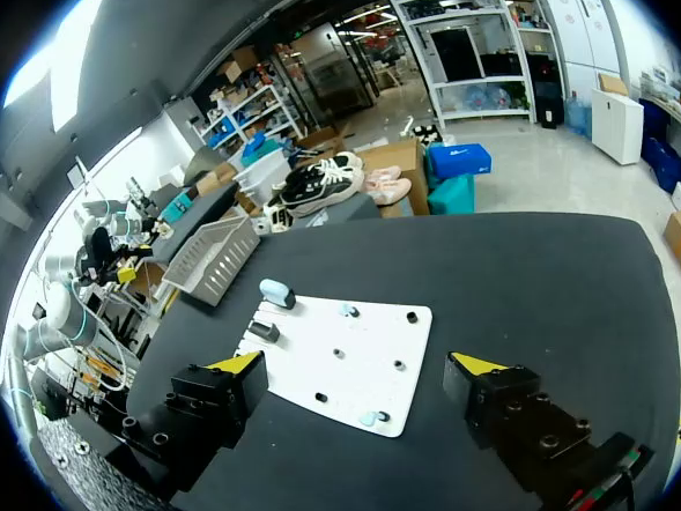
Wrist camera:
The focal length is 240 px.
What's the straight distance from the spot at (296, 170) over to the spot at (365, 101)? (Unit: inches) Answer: 172.5in
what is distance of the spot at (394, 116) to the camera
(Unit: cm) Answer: 337.1cm
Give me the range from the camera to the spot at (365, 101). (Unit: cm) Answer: 419.6cm
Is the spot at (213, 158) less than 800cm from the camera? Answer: yes
